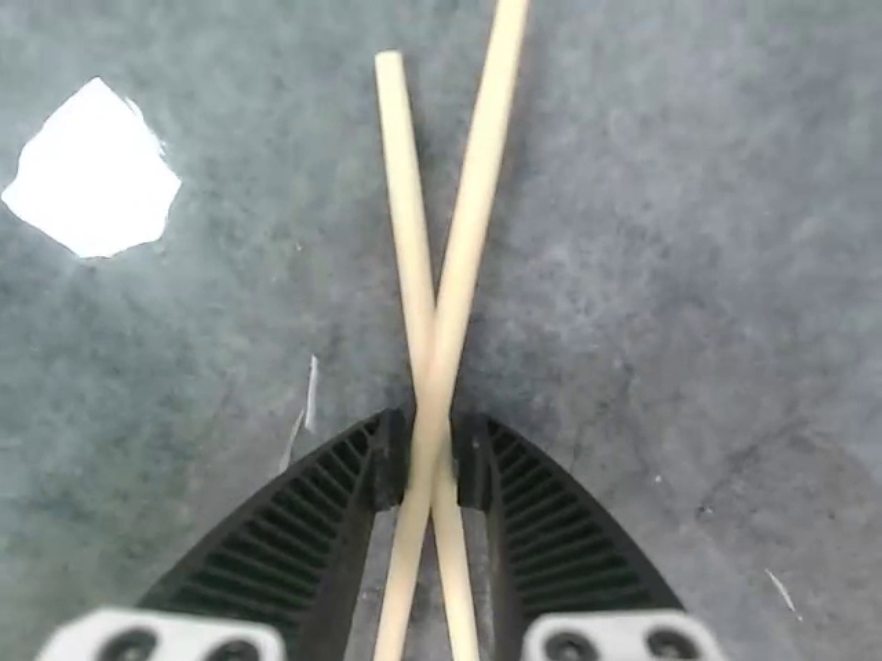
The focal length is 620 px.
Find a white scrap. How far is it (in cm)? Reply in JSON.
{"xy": [95, 170], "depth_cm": 10.5}
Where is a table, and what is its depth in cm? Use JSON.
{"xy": [718, 276], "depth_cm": 11.1}
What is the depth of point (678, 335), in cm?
11.4
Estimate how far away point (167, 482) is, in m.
0.120
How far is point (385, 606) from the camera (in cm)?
12.6
